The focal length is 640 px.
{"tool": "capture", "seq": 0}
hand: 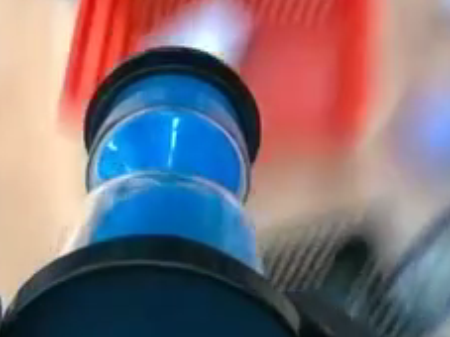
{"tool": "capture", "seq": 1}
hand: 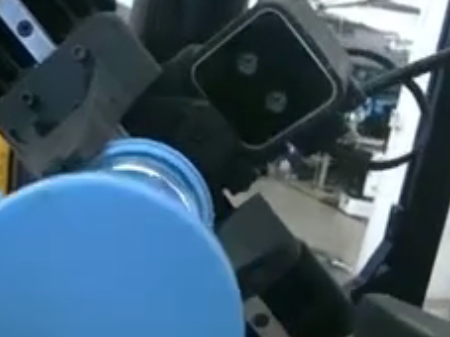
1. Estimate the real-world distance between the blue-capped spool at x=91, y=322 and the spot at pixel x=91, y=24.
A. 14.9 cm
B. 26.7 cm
A
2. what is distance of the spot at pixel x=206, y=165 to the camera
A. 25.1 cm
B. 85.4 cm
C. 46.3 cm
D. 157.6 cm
A
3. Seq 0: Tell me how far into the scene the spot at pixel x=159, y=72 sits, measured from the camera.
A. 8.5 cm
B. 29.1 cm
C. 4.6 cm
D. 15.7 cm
D
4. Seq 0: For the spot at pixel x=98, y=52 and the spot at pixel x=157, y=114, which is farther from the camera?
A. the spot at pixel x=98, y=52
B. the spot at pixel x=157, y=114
A
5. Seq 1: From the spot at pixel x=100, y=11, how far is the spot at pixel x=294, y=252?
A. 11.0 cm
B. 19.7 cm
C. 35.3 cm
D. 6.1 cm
A
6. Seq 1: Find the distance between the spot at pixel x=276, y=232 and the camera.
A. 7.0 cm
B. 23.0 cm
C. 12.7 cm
B
